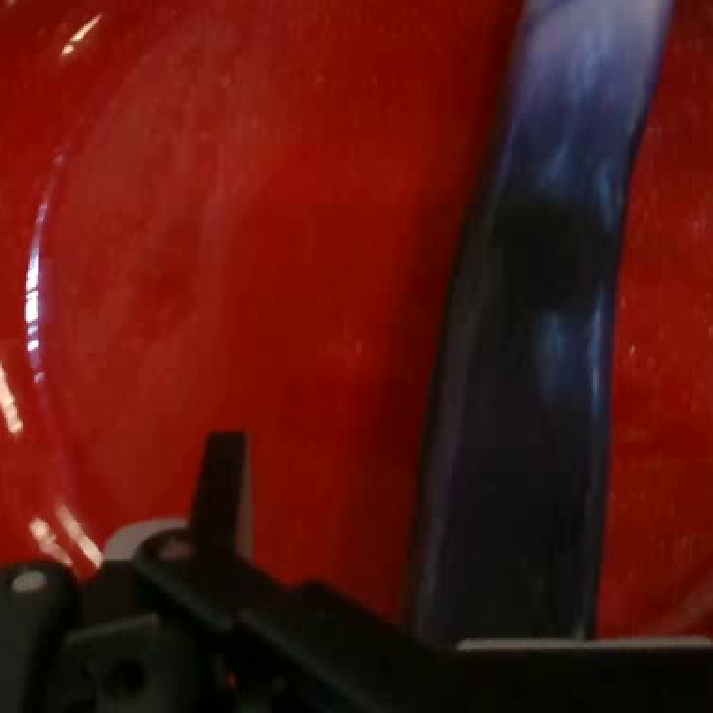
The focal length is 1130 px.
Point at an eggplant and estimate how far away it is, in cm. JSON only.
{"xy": [515, 468], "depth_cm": 23.1}
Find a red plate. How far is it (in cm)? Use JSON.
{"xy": [194, 89], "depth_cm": 27.6}
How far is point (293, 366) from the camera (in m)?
0.272
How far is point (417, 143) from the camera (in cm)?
27.0
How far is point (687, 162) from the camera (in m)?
0.263
